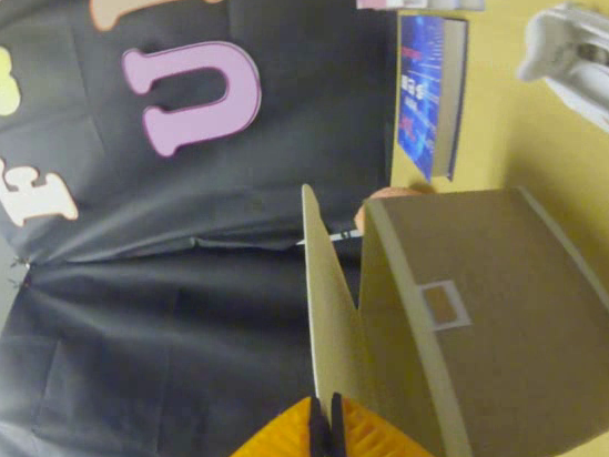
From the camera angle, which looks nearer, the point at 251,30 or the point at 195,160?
the point at 251,30

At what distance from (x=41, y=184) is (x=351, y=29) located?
977 millimetres

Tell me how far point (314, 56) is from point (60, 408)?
1183 mm

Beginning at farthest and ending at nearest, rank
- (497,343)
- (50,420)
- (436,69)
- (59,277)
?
(59,277)
(50,420)
(436,69)
(497,343)

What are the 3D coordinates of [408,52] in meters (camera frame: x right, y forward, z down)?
(0.156, 0.491, -0.319)

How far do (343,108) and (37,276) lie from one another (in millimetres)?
1231

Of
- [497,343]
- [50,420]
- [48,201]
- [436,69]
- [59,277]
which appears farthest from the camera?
[59,277]

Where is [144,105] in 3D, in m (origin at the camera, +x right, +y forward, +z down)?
(-0.384, 0.775, -0.345)

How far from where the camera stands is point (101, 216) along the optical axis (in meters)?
0.994

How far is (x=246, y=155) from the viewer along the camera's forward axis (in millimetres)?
890

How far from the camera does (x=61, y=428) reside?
25.60 inches

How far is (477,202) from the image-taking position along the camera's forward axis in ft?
0.993

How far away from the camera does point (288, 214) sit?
1009 mm

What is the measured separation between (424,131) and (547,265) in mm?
327

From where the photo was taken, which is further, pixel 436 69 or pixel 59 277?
pixel 59 277

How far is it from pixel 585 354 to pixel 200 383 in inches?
30.68

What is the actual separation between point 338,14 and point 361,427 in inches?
31.90

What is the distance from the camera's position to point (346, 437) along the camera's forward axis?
10.1cm

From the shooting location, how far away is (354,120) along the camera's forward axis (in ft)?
2.723

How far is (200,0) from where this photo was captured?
1.973 ft

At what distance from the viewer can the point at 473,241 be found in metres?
0.261

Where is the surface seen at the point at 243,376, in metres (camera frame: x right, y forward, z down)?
(-0.142, 0.747, 0.377)

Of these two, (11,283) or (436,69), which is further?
(11,283)
